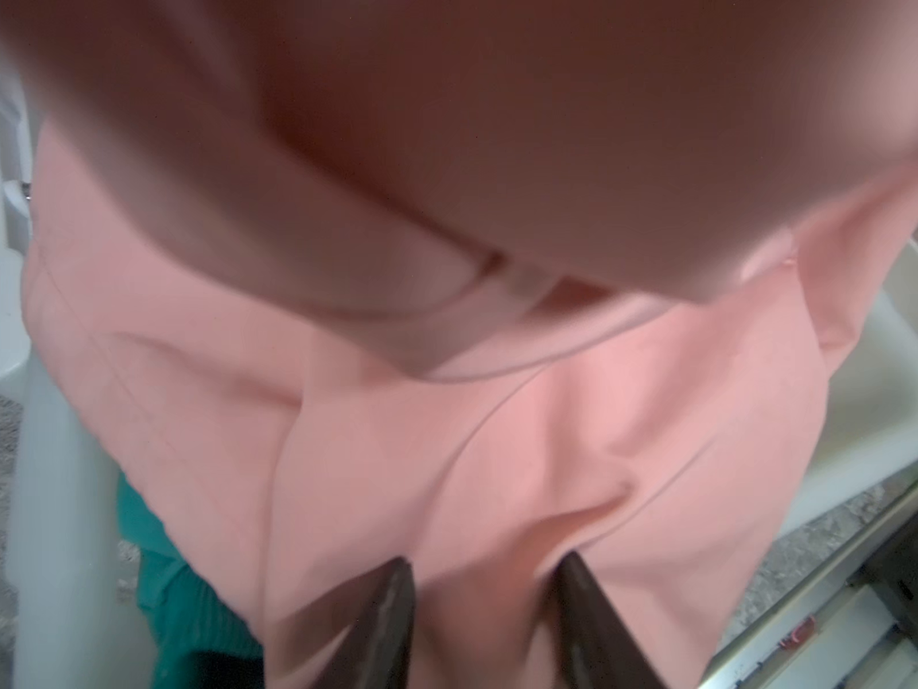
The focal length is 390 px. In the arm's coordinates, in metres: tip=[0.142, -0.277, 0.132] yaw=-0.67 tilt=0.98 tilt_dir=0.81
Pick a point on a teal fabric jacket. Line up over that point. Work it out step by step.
Teal fabric jacket: at (172, 597)
Going straight down, the gripper lands at: (487, 571)
Offset right in the image ~ -0.085 m
Offset up in the image ~ -0.006 m
Image right, in the arm's axes = (cos(yaw), sin(yaw)) = (cos(-0.67), sin(-0.67)) = (0.784, -0.621)
Image up, in the arm's axes = (-sin(yaw), cos(yaw)) = (0.621, 0.784)
Move = offset right * image right + offset up * image up = -0.085 * (0.784, -0.621) + (-0.006) * (0.621, 0.784) = (-0.070, 0.048) m
New position = tip + move = (0.142, -0.277) + (-0.070, 0.048) = (0.072, -0.229) m
Distance to move = sqrt((-0.070)**2 + 0.048**2) = 0.085 m
Already lined up (within 0.02 m)? 0.085 >= 0.02, so no
